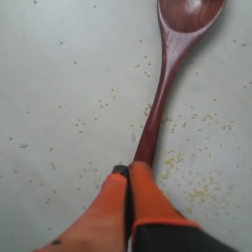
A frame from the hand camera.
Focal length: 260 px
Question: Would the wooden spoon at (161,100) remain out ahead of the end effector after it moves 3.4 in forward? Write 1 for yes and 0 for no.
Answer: 0

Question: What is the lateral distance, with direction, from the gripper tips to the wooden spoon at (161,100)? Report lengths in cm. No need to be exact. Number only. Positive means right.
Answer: 2

